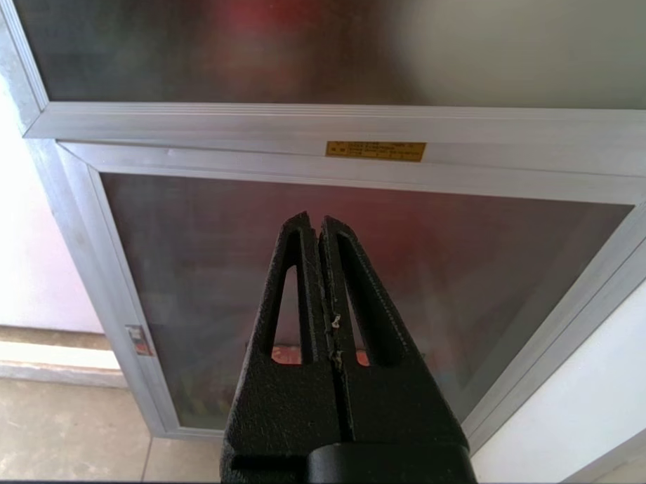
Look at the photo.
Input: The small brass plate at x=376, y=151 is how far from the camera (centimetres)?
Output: 41.7 cm, roughly.
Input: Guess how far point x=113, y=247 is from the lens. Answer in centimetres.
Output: I'd say 52.1 cm.
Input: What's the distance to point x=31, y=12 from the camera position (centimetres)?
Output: That's 32.5 cm.
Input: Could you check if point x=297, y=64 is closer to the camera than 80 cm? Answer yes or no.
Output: yes
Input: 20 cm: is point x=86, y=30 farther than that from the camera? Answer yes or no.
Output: yes
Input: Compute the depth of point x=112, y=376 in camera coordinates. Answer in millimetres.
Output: That's 1182 mm.
